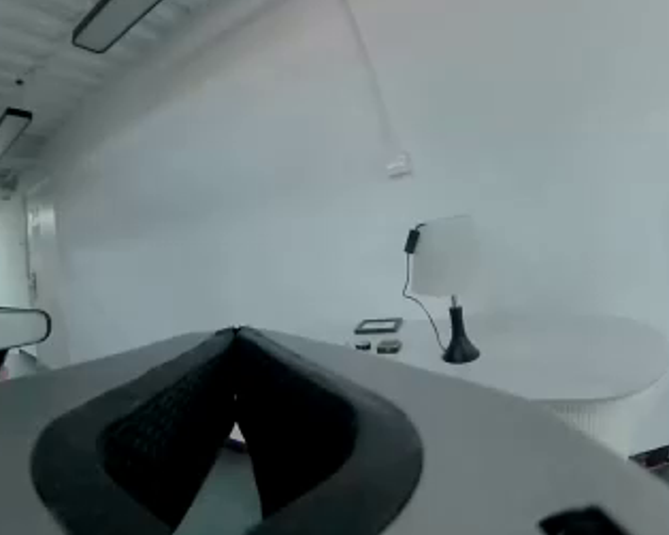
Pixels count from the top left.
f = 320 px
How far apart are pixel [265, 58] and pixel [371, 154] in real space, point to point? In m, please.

approx. 0.692 meters

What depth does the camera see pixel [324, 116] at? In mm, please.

approx. 1229 millimeters

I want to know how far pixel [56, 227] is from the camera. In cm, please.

approx. 213.9 centimeters

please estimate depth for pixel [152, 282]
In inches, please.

approx. 68.6 inches

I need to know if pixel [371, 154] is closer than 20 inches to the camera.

no

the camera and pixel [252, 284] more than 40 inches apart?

yes

